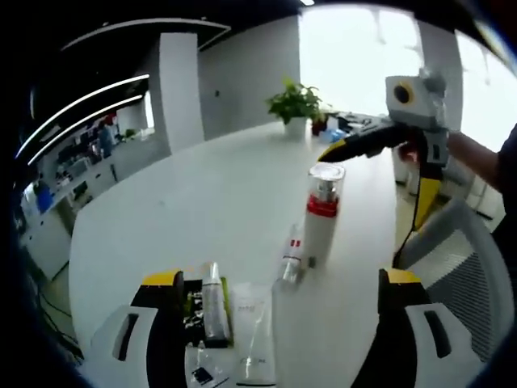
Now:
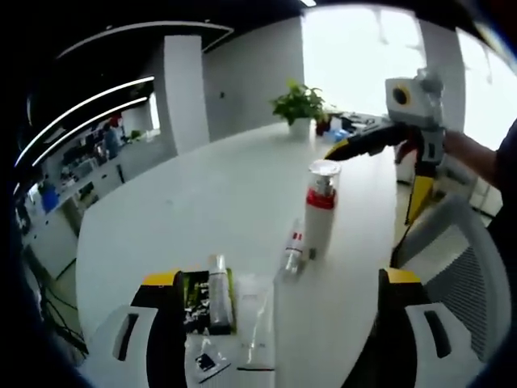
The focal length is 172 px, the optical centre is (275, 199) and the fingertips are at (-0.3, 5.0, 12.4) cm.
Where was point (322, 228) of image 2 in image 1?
[323, 235]
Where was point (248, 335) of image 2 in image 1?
[245, 349]
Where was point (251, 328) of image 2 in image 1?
[248, 342]
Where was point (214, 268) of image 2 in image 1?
[207, 278]
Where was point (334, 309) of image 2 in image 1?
[336, 319]
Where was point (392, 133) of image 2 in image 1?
[390, 134]
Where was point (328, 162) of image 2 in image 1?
[330, 165]
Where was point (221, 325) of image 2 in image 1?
[217, 339]
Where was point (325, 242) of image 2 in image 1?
[326, 250]
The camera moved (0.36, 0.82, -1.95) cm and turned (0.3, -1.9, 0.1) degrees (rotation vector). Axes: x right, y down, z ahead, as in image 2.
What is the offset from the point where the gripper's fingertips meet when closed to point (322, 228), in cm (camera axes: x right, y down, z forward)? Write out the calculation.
Same point in image 1: (323, 235)
Lens distortion: small
With the camera's turn undone = (323, 235) rotated by (-0.3, 1.9, -0.1) degrees = (329, 236)
Parallax in y = 236 - 228 = 8 px, too small to triangulate
Depth ~ 21.6 cm
Right of the camera ~ 6.2 cm
Down from the camera ~ 3.8 cm
From the fingertips = (right, down, depth) - fingertips = (6.2, 3.8, 21.6) - (-0.3, 5.0, 12.4) = (6.5, -1.2, 9.2) cm
If I closed now, would that point be between the fingertips? no
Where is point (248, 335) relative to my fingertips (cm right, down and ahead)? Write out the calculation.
Same point in image 1: (245, 349)
Lens distortion: too large to triangulate
Depth ~ 17.1 cm
Right of the camera ~ -3.5 cm
Down from the camera ~ 18.0 cm
From the fingertips = (right, down, depth) - fingertips = (-3.5, 18.0, 17.1) - (-0.3, 5.0, 12.4) = (-3.2, 13.0, 4.7) cm
If I closed now, would that point be between the fingertips? no
